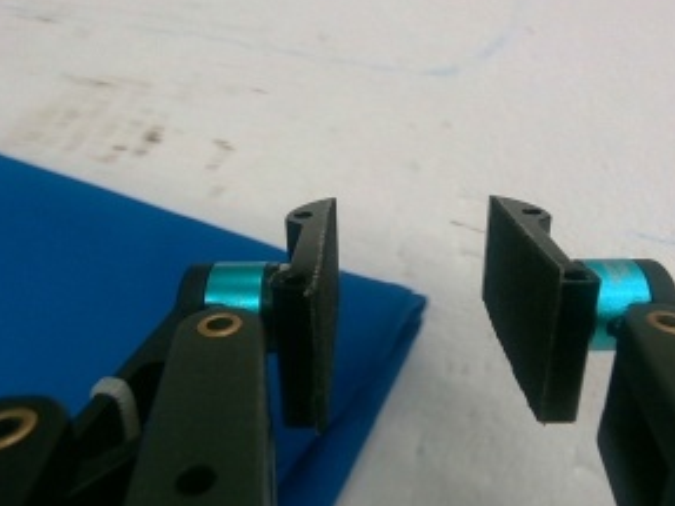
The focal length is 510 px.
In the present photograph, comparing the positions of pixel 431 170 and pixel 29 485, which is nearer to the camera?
pixel 29 485

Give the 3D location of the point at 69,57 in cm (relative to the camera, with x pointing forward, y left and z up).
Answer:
(24.5, 12.6, 9.2)

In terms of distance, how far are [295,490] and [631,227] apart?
12.1cm

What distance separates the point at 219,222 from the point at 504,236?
0.350 feet

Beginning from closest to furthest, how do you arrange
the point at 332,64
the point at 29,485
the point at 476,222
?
the point at 29,485 < the point at 476,222 < the point at 332,64

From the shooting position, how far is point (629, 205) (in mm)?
153

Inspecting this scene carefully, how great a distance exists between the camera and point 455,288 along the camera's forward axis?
150 millimetres

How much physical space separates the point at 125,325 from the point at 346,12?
0.163 meters

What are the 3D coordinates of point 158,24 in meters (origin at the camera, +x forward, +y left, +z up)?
(0.248, 0.086, 0.110)

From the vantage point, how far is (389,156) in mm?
180

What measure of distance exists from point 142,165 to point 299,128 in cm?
6.2

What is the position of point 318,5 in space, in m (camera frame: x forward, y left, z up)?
(0.234, 0.008, 0.114)

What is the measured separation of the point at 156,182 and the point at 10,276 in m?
0.057

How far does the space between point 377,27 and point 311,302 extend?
0.178 meters

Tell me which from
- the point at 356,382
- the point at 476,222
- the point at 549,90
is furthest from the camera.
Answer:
the point at 549,90

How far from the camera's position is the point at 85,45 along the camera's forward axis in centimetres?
24.8

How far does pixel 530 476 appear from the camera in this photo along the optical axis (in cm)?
12.1

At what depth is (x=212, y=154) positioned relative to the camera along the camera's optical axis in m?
0.195

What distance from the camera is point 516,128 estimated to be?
0.177 meters

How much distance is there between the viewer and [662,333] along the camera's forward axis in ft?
0.219

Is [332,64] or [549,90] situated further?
[332,64]

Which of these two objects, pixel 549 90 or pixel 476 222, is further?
pixel 549 90

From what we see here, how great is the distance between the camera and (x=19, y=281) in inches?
6.90
